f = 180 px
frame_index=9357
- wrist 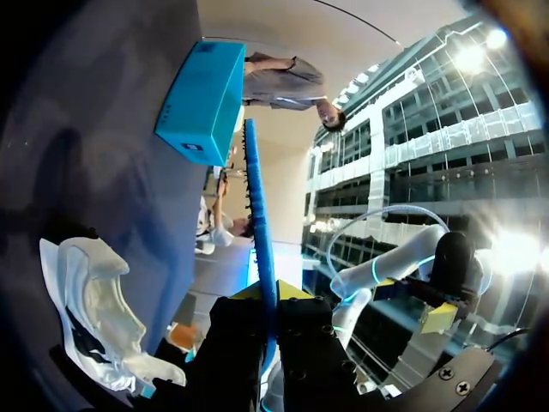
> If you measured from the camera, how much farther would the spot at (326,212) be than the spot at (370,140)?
1.63m.
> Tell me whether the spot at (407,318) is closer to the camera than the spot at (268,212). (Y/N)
N.
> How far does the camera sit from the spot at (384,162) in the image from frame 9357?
3.92m.
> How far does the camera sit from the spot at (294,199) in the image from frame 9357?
2.63m.
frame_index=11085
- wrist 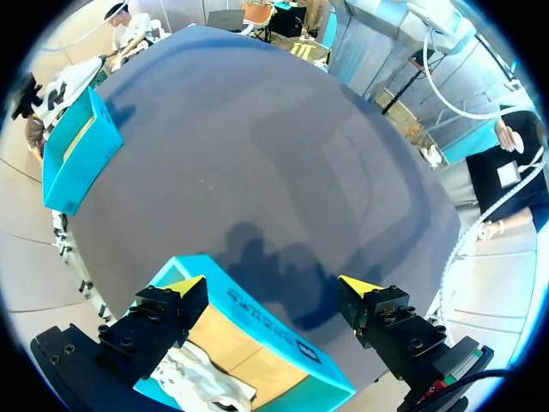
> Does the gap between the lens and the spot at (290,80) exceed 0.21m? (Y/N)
Y.
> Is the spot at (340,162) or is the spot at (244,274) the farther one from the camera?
The spot at (340,162).
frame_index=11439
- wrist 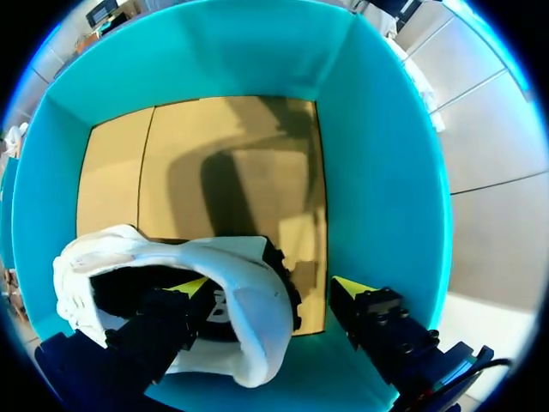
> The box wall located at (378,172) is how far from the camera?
0.10m.
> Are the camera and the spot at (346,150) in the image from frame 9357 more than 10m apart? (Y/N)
N.
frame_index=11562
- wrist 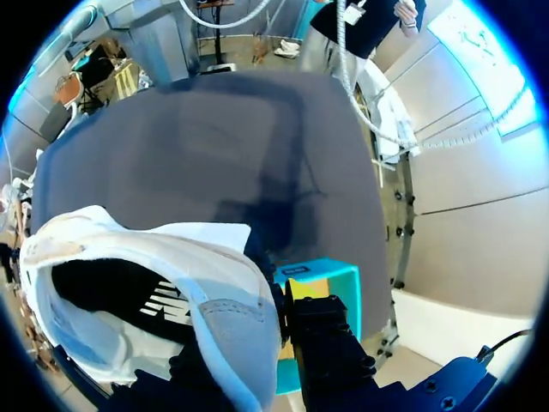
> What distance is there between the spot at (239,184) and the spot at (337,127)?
0.36m.
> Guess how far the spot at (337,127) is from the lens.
0.52m.
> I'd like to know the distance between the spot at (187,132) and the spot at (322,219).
0.45m.
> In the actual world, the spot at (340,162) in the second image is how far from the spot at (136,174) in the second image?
0.50m.
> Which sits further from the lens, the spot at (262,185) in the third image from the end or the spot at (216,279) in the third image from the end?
The spot at (262,185) in the third image from the end.
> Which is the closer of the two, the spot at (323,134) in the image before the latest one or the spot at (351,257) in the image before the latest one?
The spot at (351,257) in the image before the latest one.
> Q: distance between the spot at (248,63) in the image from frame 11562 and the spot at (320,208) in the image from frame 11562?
1.77m.
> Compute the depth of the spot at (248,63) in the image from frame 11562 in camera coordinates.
1.39m.
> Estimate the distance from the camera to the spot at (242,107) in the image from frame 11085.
0.41m.
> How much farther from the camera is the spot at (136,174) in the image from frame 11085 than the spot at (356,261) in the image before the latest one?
0.22m.
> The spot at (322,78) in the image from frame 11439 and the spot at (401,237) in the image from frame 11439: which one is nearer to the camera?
The spot at (401,237) in the image from frame 11439.
